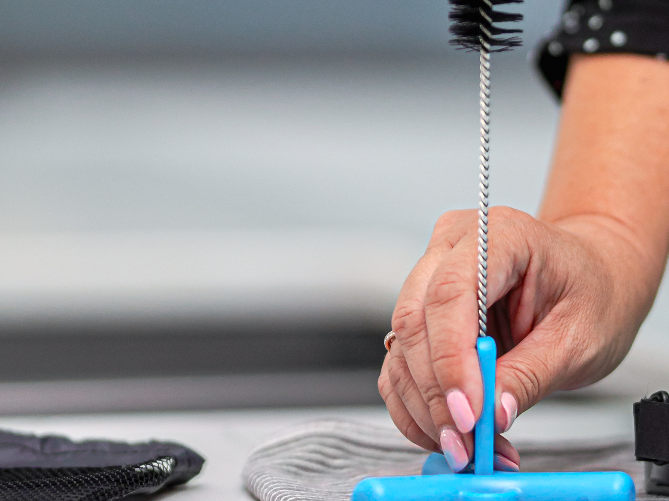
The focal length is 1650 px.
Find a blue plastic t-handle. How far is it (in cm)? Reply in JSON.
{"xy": [485, 480], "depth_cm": 57.4}
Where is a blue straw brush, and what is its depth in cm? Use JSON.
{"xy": [475, 25], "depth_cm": 62.3}
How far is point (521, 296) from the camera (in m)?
0.620
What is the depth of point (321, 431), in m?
0.691
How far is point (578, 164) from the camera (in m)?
0.719
